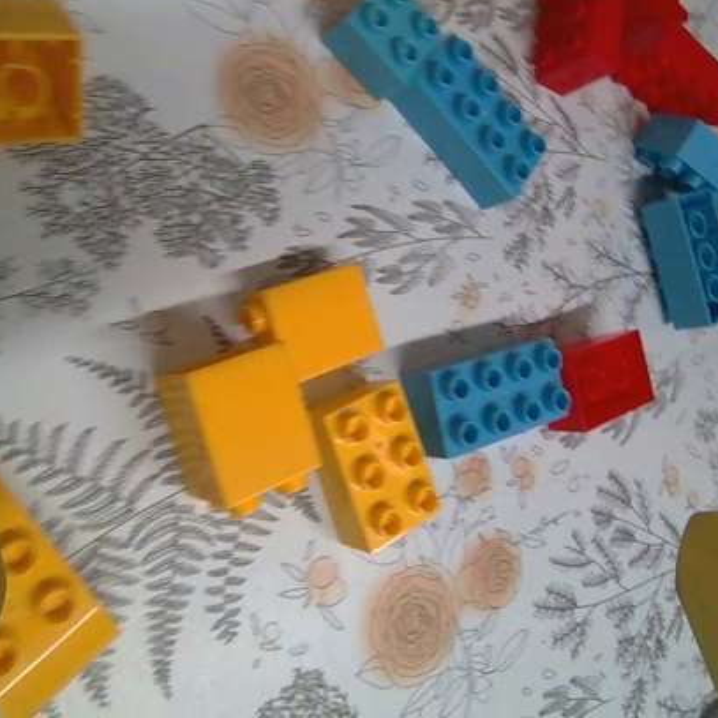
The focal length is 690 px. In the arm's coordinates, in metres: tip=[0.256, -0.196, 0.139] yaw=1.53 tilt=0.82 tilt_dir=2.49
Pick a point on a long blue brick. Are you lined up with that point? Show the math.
Long blue brick: pixel (456, 83)
Going straight down, the gripper lands at: (117, 486)
Error right in the image ≈ 0.111 m
Error up in the image ≈ 0.142 m
Image right, in the arm's axes = (cos(yaw), sin(yaw)) = (cos(1.53), sin(1.53)) = (0.041, 0.999)
Image up, in the arm's axes = (-sin(yaw), cos(yaw)) = (-0.999, 0.041)
Move = error right × image right + error up × image up = 0.111 × (0.041, 0.999) + 0.142 × (-0.999, 0.041) = (-0.137, 0.117) m
New position = tip + move = (0.256, -0.196) + (-0.137, 0.117) = (0.119, -0.079) m
Length of the move = √((-0.137)² + 0.117²) = 0.180 m
Lined up (within 0.02 m)? 0.180 ≥ 0.02, so no
